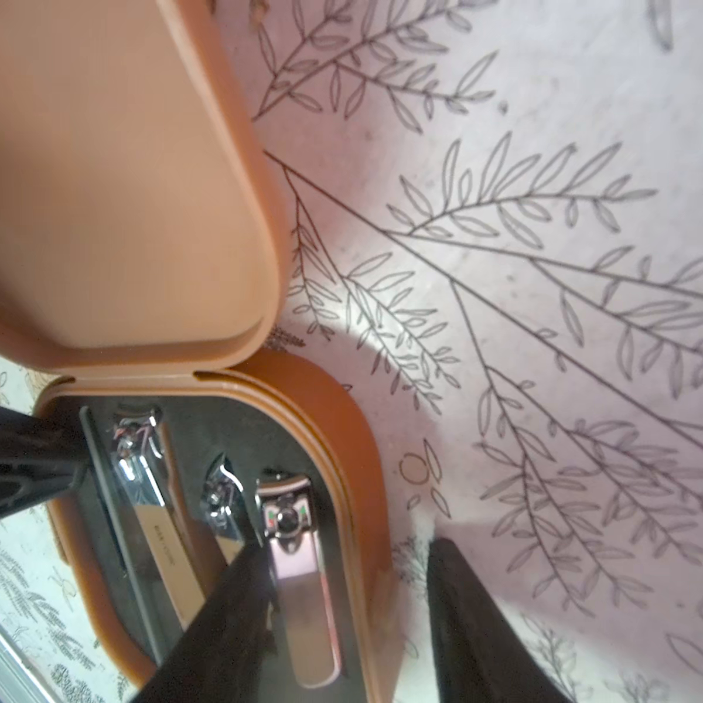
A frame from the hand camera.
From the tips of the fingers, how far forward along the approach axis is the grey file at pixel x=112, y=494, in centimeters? 2.1 cm.
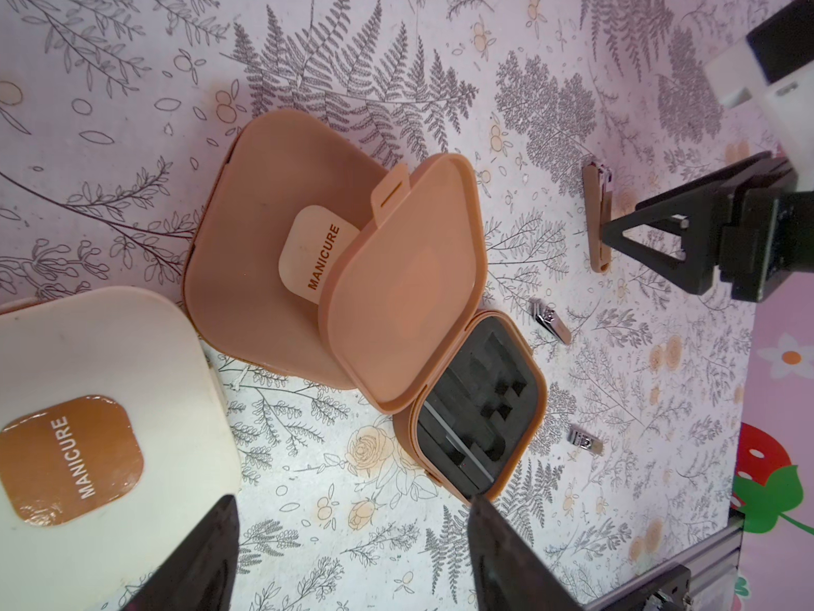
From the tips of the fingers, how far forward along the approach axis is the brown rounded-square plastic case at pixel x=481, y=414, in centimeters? 11.8 cm.
